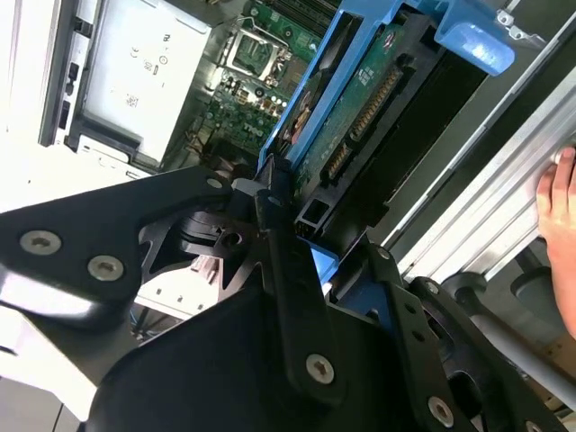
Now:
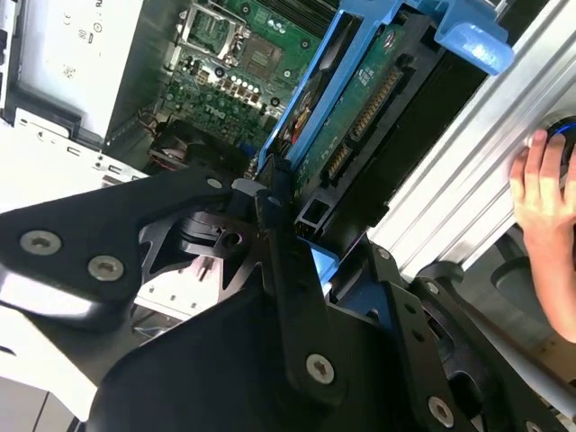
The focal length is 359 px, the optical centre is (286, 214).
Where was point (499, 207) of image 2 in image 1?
[523, 220]
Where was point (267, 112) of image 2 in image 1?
hidden
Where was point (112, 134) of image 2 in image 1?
[166, 157]
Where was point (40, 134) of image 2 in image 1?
[100, 159]
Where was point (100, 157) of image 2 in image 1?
hidden
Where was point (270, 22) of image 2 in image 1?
[312, 45]
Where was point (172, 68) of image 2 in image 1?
[212, 88]
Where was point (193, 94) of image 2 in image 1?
[232, 113]
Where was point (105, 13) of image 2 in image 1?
[172, 47]
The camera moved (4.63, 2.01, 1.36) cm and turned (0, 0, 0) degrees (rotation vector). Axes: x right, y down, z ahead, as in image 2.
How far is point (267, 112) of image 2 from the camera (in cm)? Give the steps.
Same point in image 1: hidden, so can't triangulate
Estimated depth ≈ 45.0 cm
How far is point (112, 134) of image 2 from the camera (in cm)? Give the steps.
Same point in image 1: (166, 157)
Lens distortion: small
With the camera's turn undone = (166, 157) rotated by (0, 0, 0) degrees = (166, 157)
Shift in x = 166 - 112 = 54 px
Pixels from centre = 166 - 286 = -120 px
Depth = (focal length × move right - pixels from centre × move ahead) / shift = (359 × 4.63 - (-120) × 1.36) / 54 = (1662.17 - (-163.2)) / 54 = 1825.37 / 54 = 33.8 cm
